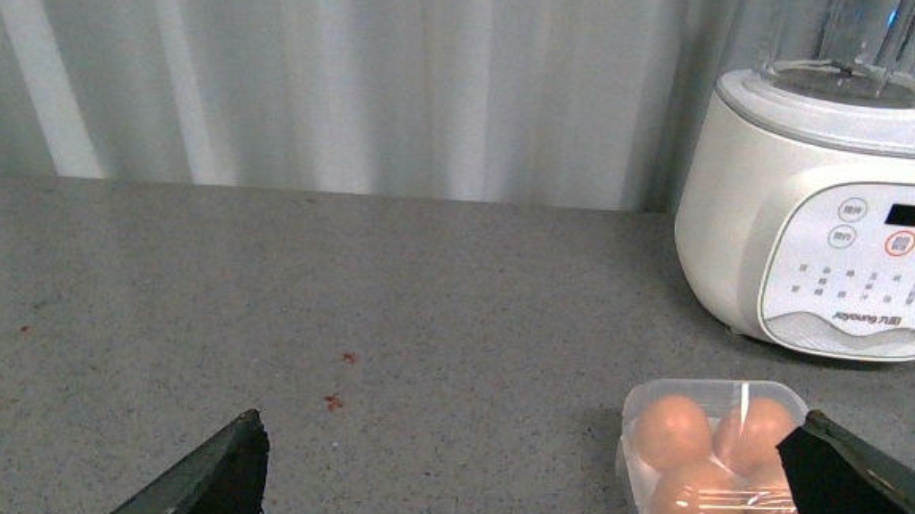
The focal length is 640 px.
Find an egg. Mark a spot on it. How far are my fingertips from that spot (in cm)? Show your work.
Where the fingertips would meet: at (524, 434), depth ≈ 10.2 cm
Egg: at (694, 502), depth ≈ 29.2 cm
Forward = object depth - fingertip depth = 29.2 - 10.2 = 19.0 cm
Right of the fingertips ≈ 9.5 cm
Down from the fingertips ≈ 7.2 cm
Straight-line distance = sqrt(forward^2 + right^2 + down^2) = sqrt(19.0^2 + 9.5^2 + 7.2^2) = 22.4 cm
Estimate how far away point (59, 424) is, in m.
0.387
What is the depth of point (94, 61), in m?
0.654
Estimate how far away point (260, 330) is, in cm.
48.1
